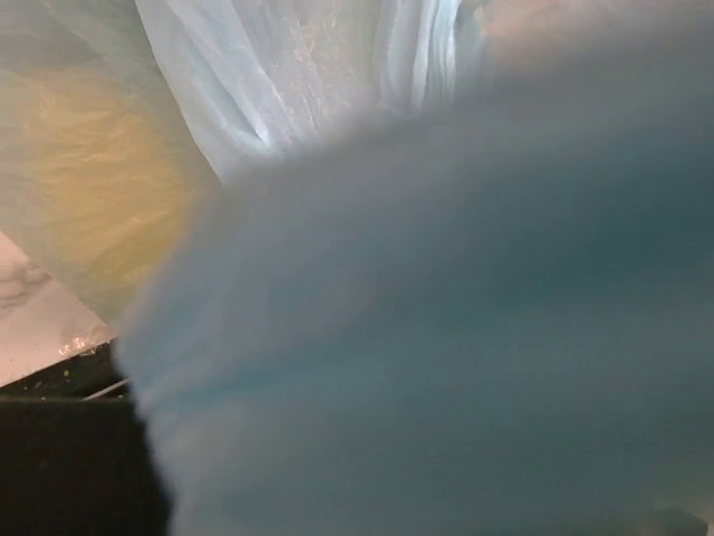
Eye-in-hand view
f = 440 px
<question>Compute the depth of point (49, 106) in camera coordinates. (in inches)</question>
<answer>8.1in</answer>
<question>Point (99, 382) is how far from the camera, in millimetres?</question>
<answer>247mm</answer>
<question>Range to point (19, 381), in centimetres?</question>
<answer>22.0cm</answer>
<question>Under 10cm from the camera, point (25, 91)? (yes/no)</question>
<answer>No</answer>
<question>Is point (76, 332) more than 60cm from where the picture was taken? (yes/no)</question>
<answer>No</answer>
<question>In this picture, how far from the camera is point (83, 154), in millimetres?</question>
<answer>216mm</answer>
